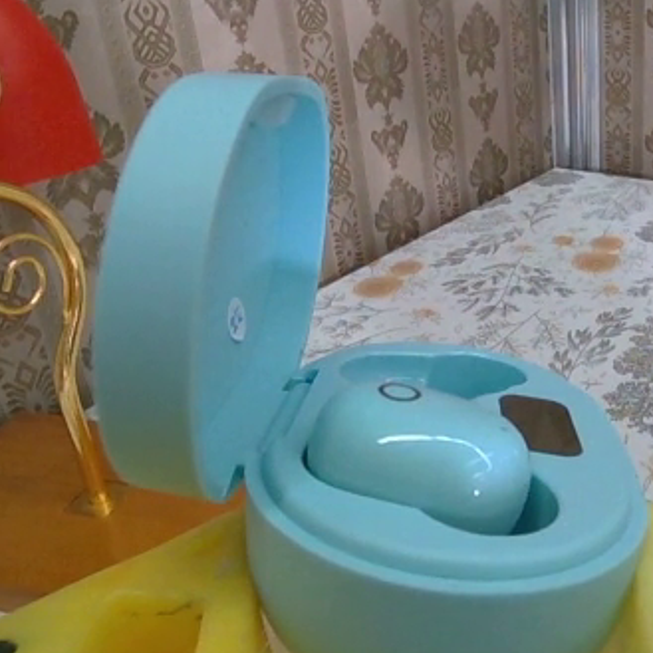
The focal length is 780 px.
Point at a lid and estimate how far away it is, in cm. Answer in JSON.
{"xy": [219, 207], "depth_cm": 5.7}
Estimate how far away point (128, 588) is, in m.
0.069
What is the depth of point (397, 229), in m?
0.729
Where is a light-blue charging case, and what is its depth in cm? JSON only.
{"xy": [417, 614], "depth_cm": 5.9}
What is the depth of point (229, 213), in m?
0.082
